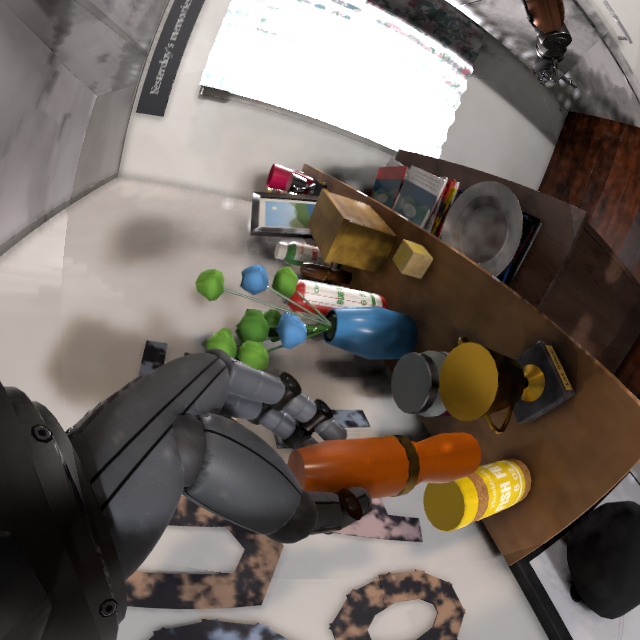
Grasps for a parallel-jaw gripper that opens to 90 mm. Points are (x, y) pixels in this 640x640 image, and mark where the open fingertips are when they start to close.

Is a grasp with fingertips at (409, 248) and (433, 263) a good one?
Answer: Yes

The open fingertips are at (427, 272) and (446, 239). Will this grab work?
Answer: No

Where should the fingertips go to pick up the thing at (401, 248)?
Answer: [[412, 283], [429, 242]]

